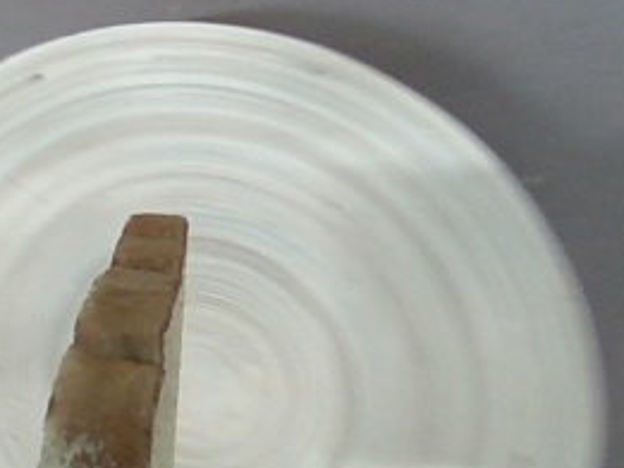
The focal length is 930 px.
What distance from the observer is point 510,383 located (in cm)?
34.8

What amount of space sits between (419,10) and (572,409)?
0.15 meters

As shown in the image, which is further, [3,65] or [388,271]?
[388,271]

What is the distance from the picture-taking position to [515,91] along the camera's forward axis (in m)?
0.36

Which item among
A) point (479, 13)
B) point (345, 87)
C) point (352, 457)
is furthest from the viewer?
point (352, 457)

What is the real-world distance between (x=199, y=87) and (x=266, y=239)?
65 mm

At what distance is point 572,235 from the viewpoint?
366mm

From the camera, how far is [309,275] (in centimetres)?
36.3

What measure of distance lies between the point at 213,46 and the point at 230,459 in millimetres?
173

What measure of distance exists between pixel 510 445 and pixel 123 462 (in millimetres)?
245

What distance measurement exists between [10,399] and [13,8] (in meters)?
0.17

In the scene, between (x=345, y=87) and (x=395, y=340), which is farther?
(x=395, y=340)

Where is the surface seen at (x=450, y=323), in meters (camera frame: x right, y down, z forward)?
(0.049, 0.033, 0.350)

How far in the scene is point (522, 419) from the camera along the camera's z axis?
350mm

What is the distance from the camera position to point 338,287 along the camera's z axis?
36.1 centimetres

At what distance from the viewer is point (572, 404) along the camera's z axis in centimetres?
34.1

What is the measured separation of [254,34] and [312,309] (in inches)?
4.31

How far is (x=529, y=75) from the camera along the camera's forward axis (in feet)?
1.16

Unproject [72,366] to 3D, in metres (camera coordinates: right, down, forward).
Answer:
(-0.038, 0.021, 0.143)

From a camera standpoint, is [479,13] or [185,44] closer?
[185,44]

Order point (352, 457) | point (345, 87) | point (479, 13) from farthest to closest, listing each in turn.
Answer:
point (352, 457)
point (479, 13)
point (345, 87)

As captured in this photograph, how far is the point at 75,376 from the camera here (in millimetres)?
140

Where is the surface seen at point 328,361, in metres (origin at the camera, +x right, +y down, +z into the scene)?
(0.006, 0.051, 0.370)
